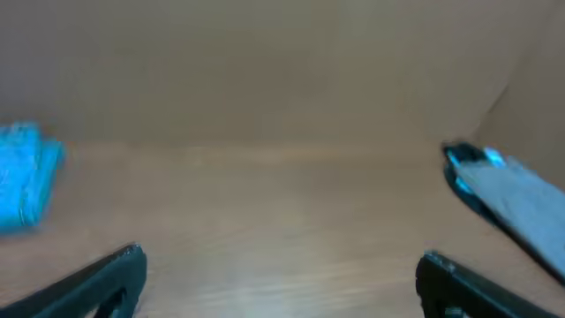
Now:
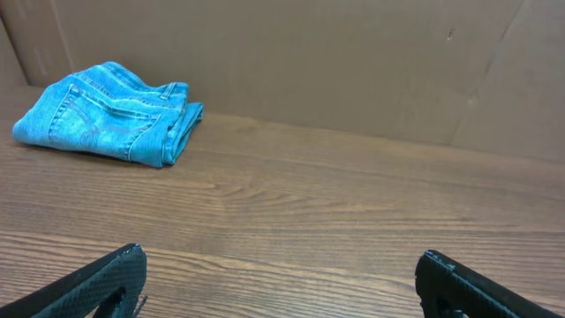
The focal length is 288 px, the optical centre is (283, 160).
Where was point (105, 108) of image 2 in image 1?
out of view
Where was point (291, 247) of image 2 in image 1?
[168, 282]
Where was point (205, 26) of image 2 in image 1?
[45, 62]
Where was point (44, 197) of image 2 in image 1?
out of view
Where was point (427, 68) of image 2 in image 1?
[279, 85]
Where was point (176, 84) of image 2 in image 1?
[21, 127]
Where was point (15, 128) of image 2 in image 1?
out of view
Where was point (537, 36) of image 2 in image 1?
[356, 57]
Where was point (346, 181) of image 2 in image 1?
[217, 201]
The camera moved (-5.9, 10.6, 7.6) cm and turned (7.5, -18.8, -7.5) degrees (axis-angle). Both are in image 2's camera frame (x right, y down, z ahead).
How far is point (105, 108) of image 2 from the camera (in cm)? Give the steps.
Same point in image 1: out of view, so can't triangulate
Depth ≈ 42.5 cm
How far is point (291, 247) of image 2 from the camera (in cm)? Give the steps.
Same point in image 1: (168, 282)
Lens distortion: small
Without the rotation = (168, 282) rotated by (-7.5, 18.8, 7.5) degrees = (248, 307)
Parallax in y = 307 - 247 = 60 px
Pixels from centre = 307 - 160 = 147 px
Depth = (focal length × move down - pixels from centre × move ahead) / parallax = (288 × 10.6 - 147 × 7.6) / 60 = (3052.8 - 1117.2) / 60 = 1935.6 / 60 = 32.3 cm
